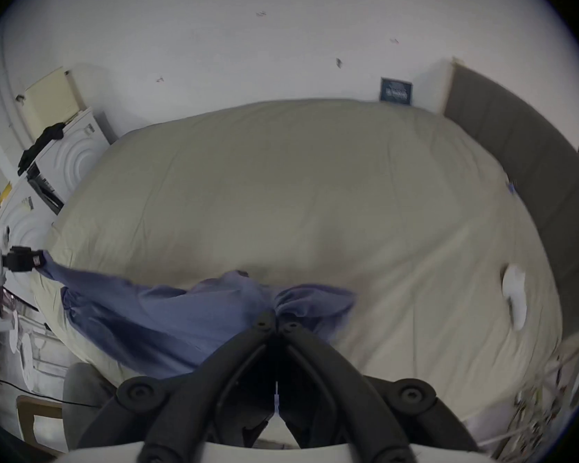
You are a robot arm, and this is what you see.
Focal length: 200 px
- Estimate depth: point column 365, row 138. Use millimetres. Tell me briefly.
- The range from the camera to point column 365, row 138 is 537 mm.
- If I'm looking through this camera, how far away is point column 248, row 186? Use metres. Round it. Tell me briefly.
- From where the picture was taken, point column 248, row 186 is about 0.45 m away.
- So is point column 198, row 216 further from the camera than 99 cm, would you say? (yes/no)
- no
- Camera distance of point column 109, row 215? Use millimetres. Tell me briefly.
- Point column 109, row 215 lies at roughly 455 mm from the camera.
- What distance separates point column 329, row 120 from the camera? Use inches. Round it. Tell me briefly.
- In this image, the depth of point column 329, row 120 is roughly 25 in.
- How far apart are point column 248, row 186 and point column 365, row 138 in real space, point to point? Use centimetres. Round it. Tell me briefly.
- Between point column 248, row 186 and point column 365, row 138, the distance is 39 cm.
